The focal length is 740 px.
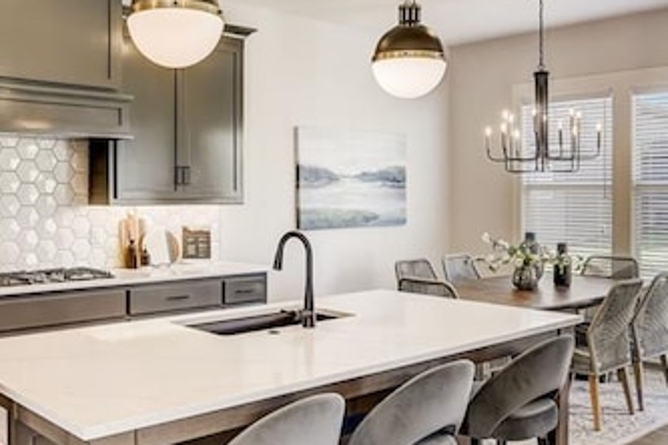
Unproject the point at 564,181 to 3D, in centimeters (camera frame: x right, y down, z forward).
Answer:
(200, -37, 696)

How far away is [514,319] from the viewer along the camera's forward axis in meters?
3.12

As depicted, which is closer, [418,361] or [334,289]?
[418,361]

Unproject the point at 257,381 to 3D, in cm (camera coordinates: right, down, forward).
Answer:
(-21, 44, 205)

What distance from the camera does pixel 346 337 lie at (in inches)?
104

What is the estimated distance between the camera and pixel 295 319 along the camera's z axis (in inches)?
117

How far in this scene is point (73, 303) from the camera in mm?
3998

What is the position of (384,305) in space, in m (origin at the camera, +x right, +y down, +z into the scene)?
(0.21, 0.36, 3.33)

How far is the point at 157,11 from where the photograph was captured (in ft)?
7.70

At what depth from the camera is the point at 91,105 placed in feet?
13.7

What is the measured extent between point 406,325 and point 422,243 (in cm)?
457

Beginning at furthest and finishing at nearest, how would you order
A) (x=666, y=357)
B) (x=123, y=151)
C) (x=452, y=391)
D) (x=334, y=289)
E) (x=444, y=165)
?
(x=444, y=165), (x=334, y=289), (x=666, y=357), (x=123, y=151), (x=452, y=391)

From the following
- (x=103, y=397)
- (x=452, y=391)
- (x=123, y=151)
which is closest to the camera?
(x=103, y=397)

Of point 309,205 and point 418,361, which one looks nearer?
point 418,361

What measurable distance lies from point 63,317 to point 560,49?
16.3 feet

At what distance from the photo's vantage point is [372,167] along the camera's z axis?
685 centimetres

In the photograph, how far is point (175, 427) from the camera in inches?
72.9

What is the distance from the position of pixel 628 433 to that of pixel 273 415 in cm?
342

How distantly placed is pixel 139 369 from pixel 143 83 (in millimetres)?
2997

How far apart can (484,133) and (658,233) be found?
1789 mm

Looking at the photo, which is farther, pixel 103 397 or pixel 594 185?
pixel 594 185

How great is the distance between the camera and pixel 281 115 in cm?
604

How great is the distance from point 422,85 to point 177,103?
218 centimetres
